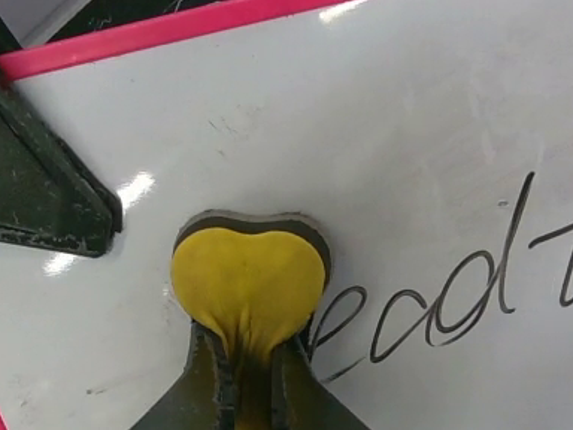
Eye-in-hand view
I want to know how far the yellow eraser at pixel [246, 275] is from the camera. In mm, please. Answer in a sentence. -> From the lens, the yellow eraser at pixel [246, 275] is about 127 millimeters away.
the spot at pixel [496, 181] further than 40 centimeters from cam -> no
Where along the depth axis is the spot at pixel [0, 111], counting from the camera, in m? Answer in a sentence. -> From the lens, the spot at pixel [0, 111] is about 0.123 meters away.
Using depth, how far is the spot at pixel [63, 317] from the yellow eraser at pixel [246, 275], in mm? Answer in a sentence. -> Between the spot at pixel [63, 317] and the yellow eraser at pixel [246, 275], the distance is 55 millimeters.
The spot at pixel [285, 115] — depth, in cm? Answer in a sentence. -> Measured from the camera, the spot at pixel [285, 115] is 13.9 centimeters away.
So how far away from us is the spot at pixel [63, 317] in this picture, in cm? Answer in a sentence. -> Seen from the camera, the spot at pixel [63, 317] lies at a depth of 14.7 centimeters.
